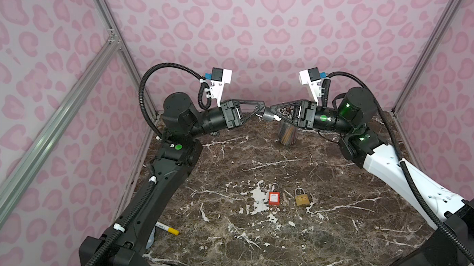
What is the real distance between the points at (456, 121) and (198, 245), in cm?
99.7
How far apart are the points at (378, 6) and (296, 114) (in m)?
0.607
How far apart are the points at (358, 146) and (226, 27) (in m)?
0.679
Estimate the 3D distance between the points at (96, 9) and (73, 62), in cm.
22.3
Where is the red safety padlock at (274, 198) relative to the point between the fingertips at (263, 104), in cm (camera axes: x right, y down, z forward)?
4.3, 30.9, 30.3
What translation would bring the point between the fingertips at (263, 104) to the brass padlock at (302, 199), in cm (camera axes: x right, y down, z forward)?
14.3, 31.2, 30.7
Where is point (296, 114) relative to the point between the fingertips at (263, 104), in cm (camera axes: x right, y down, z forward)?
7.8, 2.8, -2.7
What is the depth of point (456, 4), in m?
0.854
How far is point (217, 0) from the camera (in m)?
0.883
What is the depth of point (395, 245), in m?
0.836
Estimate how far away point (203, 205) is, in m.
0.929
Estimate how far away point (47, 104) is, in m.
0.674
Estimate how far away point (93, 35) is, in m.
0.844
